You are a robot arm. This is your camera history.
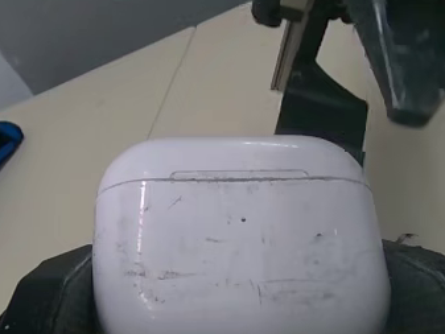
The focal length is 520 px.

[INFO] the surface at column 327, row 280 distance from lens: 8.3 centimetres.
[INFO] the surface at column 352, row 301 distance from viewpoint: 8.2 centimetres.
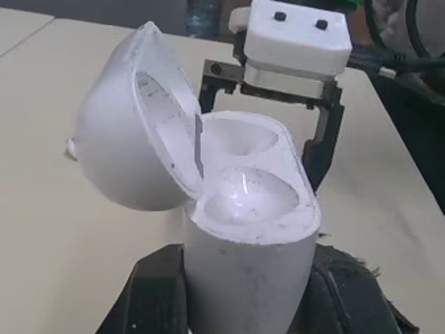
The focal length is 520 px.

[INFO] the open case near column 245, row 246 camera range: 7.0 centimetres.
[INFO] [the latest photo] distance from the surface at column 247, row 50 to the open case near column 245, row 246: 20.4 centimetres.
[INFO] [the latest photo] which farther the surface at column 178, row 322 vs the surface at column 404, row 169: The surface at column 404, row 169.
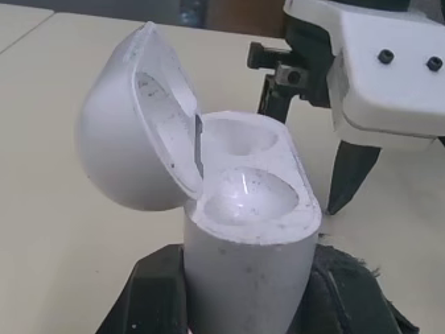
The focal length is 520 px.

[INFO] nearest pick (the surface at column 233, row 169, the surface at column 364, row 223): The surface at column 233, row 169.
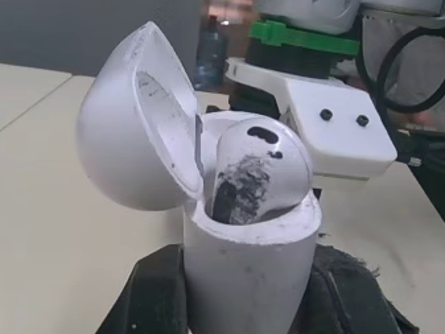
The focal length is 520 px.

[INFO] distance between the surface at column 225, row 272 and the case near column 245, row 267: 0.3 centimetres.
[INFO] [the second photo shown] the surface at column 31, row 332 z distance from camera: 20.5 centimetres.
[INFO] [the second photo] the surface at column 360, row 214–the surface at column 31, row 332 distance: 21.3 centimetres.
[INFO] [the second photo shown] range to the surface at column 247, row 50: 26.3 centimetres.
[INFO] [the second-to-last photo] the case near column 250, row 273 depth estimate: 7.2 centimetres.
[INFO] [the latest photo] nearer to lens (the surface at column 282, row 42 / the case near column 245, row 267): The case near column 245, row 267.
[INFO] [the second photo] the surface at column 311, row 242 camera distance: 7.4 centimetres.
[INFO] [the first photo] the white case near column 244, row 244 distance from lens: 8.4 centimetres.
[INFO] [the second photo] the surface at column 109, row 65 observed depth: 8.3 centimetres.
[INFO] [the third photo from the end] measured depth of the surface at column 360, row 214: 33.4 centimetres.
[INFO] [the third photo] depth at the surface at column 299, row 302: 8.0 centimetres.
